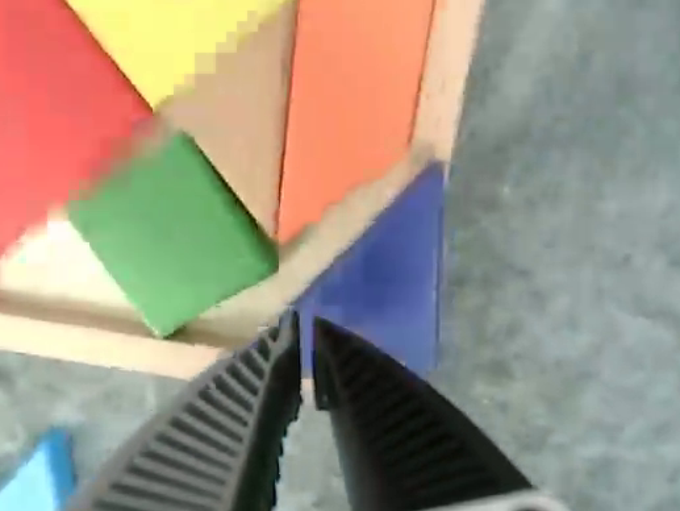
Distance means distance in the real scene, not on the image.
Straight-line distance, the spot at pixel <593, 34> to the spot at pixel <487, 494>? Roughly 3.5 inches
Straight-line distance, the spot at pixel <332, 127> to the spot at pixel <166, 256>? Roughly 1.8 inches
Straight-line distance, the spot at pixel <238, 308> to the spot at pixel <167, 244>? Roughly 0.9 inches
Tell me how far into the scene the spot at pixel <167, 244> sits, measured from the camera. Roughly 5.1 inches
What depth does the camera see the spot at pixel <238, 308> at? Roughly 5.6 inches
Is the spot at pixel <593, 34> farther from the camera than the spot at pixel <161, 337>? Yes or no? No
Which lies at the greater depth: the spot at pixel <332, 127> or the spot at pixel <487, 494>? The spot at pixel <332, 127>
